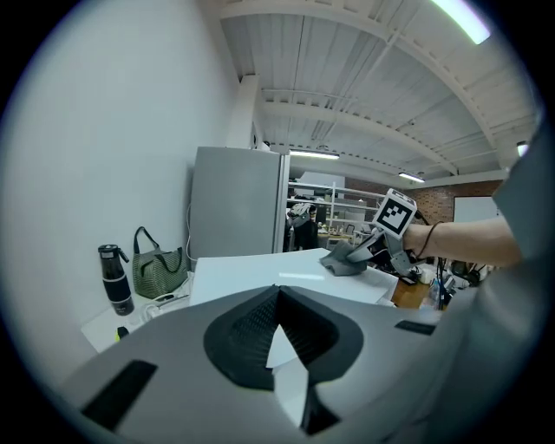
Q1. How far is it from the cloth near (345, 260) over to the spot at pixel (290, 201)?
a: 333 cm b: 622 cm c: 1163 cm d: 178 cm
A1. a: 333 cm

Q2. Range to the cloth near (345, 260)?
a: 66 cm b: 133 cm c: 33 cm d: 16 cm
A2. c: 33 cm

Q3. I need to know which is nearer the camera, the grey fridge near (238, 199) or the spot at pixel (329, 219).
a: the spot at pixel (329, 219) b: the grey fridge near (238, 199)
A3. b: the grey fridge near (238, 199)

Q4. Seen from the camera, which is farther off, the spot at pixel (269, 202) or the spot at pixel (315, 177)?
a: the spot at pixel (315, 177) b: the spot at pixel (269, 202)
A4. a: the spot at pixel (315, 177)

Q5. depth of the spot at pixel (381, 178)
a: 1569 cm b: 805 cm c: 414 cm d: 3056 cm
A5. c: 414 cm

